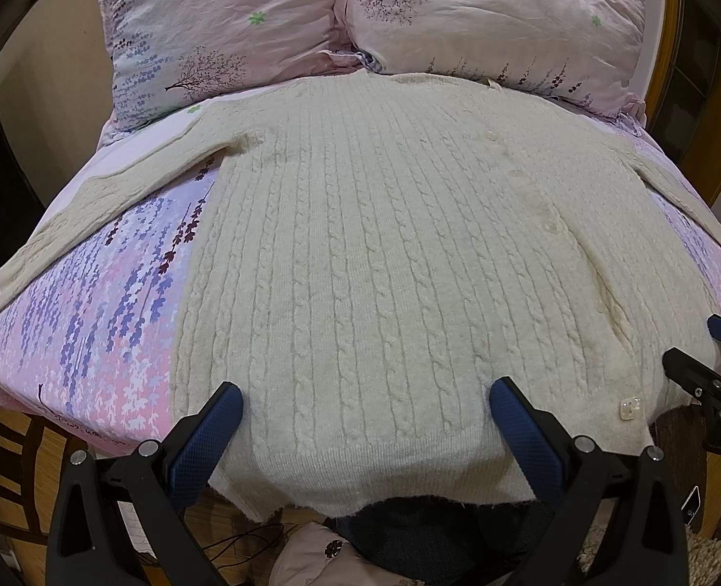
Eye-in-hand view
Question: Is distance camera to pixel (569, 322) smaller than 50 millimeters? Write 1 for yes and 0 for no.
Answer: 0

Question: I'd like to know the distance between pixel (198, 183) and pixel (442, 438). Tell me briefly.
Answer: Best guess: 241 millimeters.

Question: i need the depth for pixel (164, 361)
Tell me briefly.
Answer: I'd say 121 millimeters.

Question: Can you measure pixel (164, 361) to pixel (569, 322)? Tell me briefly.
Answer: They're about 201 millimeters apart.

